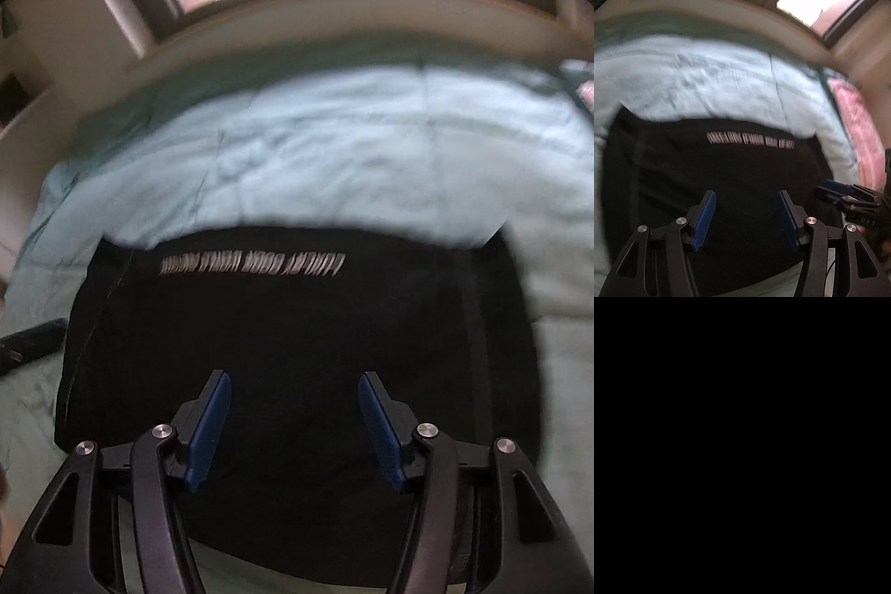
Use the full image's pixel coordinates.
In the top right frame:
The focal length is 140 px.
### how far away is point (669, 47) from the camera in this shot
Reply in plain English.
Somewhere near 35.9 cm.

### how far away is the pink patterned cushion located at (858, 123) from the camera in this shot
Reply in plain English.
Somewhere near 58.0 cm.

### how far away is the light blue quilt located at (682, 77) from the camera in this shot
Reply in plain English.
Somewhere near 34.0 cm.

